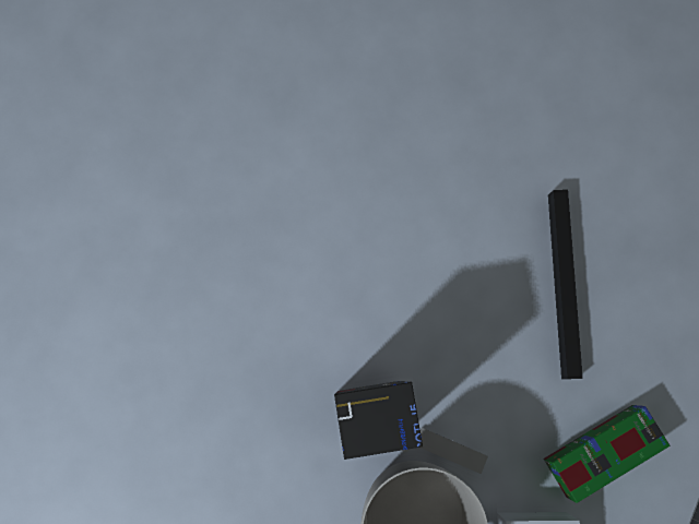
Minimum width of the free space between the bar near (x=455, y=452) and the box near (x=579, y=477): 4.8 cm
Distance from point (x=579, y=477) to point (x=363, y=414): 22.0 cm
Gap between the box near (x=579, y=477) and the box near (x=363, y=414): 11.9 cm
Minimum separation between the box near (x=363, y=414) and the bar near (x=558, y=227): 14.2 cm
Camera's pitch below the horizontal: 81 degrees
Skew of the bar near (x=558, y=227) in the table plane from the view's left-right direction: 88 degrees
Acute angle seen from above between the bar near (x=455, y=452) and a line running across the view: 23 degrees
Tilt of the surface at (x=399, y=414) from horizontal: 0 degrees
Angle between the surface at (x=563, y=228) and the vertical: 90 degrees
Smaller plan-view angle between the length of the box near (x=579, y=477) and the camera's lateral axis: 30 degrees
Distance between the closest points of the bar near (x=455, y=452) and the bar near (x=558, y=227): 9.4 cm
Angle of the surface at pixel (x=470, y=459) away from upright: 90 degrees
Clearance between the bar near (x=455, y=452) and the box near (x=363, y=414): 1.0 cm
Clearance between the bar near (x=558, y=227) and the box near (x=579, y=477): 4.3 cm
